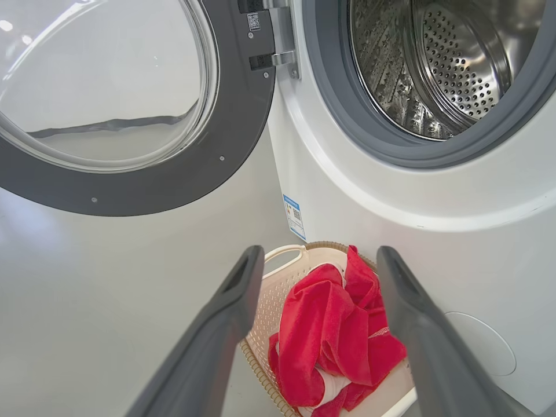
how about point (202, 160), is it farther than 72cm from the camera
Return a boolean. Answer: false
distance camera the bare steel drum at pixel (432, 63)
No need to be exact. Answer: 54cm
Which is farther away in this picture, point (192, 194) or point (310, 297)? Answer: point (192, 194)
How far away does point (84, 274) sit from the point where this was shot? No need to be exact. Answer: 71cm
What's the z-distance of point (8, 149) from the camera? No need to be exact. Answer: 38cm
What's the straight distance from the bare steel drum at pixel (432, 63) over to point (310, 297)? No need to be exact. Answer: 52cm
